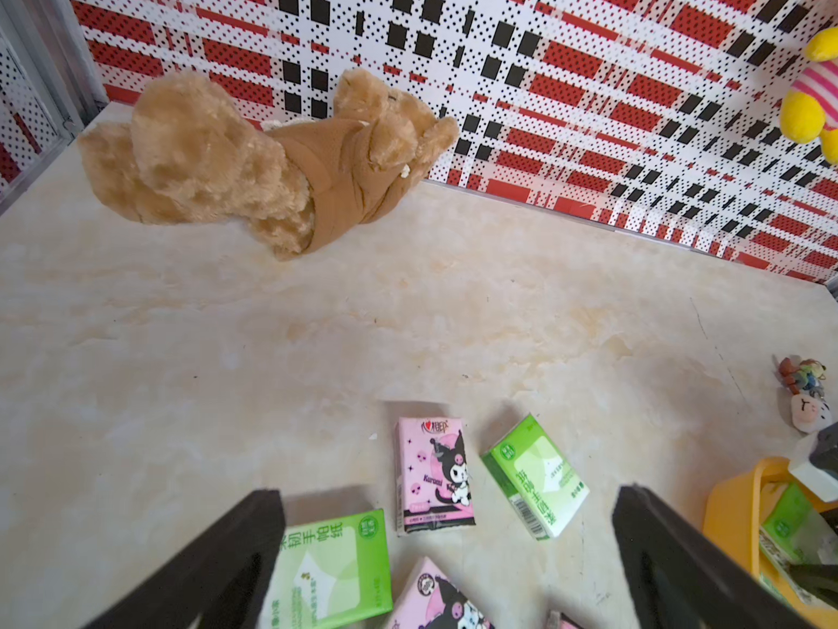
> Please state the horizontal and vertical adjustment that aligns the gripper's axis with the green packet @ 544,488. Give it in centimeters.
To line the gripper up with the green packet @ 544,488 in its own frame, it should move 7.6 centimeters right and 16.0 centimeters down.
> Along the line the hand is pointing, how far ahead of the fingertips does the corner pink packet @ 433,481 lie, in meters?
Approximately 0.114 meters.
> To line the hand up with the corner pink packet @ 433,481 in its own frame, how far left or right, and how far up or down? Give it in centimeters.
Move the gripper 0.9 centimeters left and 13.7 centimeters down.
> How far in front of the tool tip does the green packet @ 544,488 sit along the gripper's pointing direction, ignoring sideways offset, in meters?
About 0.126 meters, forward only.
